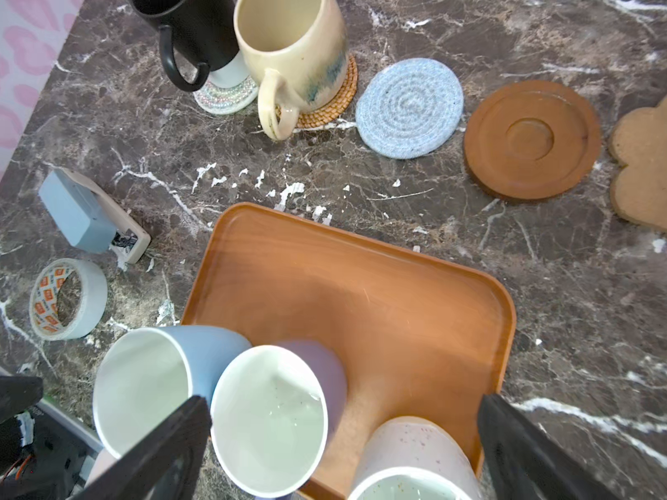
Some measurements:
Q: The spot at pixel (41, 473) vs the black cup near (199, 31), which is nearer the lens?
A: black cup near (199, 31)
Q: Which lies at a shorter distance from the camera: the cream cup near (294, 48) or the spot at pixel (235, 41)?
A: cream cup near (294, 48)
Q: What distance is the spot at pixel (544, 210) from the camera at in mm? A rough figure will do. Leave out the unit.
A: 245
Q: Guess how far the spot at pixel (652, 97) is from the lens. [mm] A rough figure will do. Leave out the unit.
A: 237
Q: what's the gap in depth from the spot at pixel (482, 181) to the spot at pixel (201, 282)
[mm] A rough figure will do. Leave out the unit.
A: 61
Q: Depth of the spot at pixel (419, 180) from the viewer in mm? A rough figure will do. Leave out the unit.
A: 280
